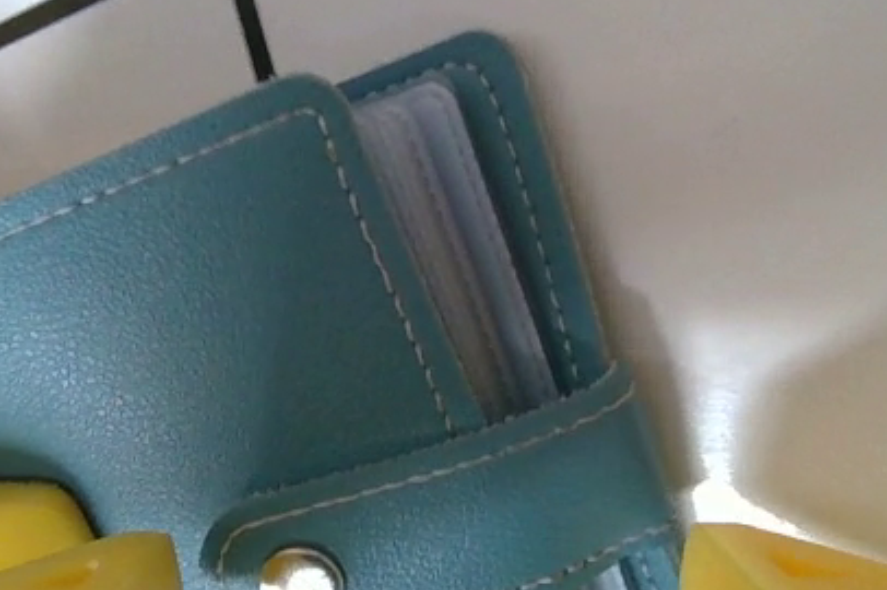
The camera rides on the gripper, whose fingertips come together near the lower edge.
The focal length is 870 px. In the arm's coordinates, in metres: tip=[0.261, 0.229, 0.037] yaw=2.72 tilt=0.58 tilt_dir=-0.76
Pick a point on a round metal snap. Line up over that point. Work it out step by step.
Round metal snap: pixel (302, 582)
Spot straight below the gripper: (433, 567)
Error right in the image ≈ -0.013 m
Error up in the image ≈ -0.003 m
Image right, in the arm's axes = (cos(yaw), sin(yaw)) = (cos(2.72), sin(2.72)) = (-0.912, 0.409)
Image up, in the arm's axes = (-sin(yaw), cos(yaw)) = (-0.409, -0.912)
Move = error right × image right + error up × image up = -0.013 × (-0.912, 0.409) + (-0.003) × (-0.409, -0.912) = (0.013, -0.003) m
Target = tip + move = (0.261, 0.229) + (0.013, -0.003) = (0.274, 0.226) m
Distance to move = √(0.013² + (-0.003)²) = 0.013 m
Lined up before moving (within 0.02 m)? 0.013 < 0.02, so yes
